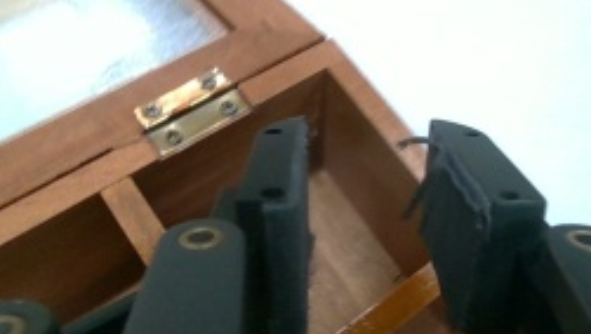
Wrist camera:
At which pixel can you see a brass hinge, and how far away, in cm?

(x=194, y=111), 13.0 centimetres

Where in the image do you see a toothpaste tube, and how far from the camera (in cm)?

There isn't a toothpaste tube in this view.

